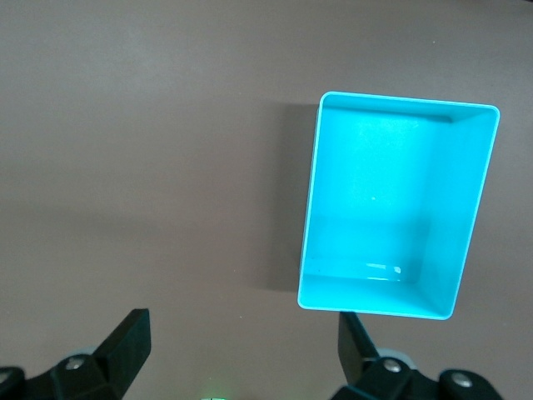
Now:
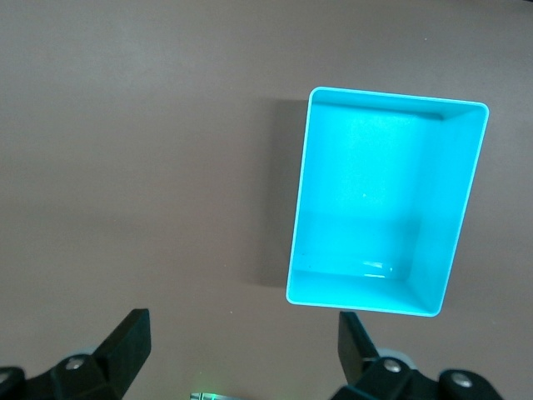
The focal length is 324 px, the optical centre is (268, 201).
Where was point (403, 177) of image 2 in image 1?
[412, 179]
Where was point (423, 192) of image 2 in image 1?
[432, 195]
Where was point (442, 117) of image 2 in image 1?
[451, 120]
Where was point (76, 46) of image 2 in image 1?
[84, 52]
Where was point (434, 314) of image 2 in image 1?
[446, 317]
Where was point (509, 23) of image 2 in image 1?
[517, 25]
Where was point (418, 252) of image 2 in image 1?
[428, 254]
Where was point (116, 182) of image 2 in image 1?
[124, 188]
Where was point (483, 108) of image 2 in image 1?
[494, 111]
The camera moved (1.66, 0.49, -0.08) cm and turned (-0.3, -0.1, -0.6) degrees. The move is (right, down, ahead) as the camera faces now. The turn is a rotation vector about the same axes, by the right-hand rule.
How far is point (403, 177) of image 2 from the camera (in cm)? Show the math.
Match in image 1: (412, 179)
Lens distortion: small
With the camera's turn undone = (412, 179) rotated by (0.3, 0.1, 0.6) degrees = (413, 179)
Shift in x = 413 − 403 = 10 px
Pixels from centre = 413 − 268 = 145 px
Depth = (focal length × move right − pixels from centre × move ahead) / shift = (324 × 1.66 − 145 × (-0.08)) / 10 = (537.84 − (-11.6)) / 10 = 549.44 / 10 = 54.9 cm
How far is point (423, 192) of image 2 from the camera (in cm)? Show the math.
Match in image 1: (432, 195)
Lens distortion: small
With the camera's turn undone = (432, 195) rotated by (0.3, 0.1, 0.6) degrees = (433, 195)
Shift in x = 433 − 423 = 10 px
Pixels from centre = 433 − 268 = 165 px
Depth = (focal length × move right − pixels from centre × move ahead) / shift = (324 × 1.66 − 165 × (-0.08)) / 10 = (537.84 − (-13.2)) / 10 = 551.04 / 10 = 55.1 cm
